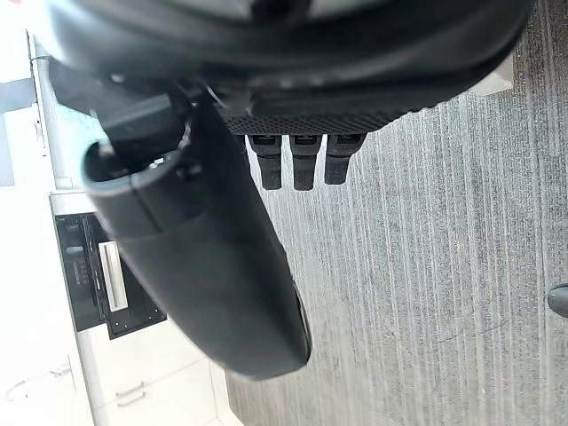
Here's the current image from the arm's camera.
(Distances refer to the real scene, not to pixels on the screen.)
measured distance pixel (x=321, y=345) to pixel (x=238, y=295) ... 42.7 inches
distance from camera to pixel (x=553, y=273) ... 19.1 inches
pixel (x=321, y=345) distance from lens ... 40.4 inches
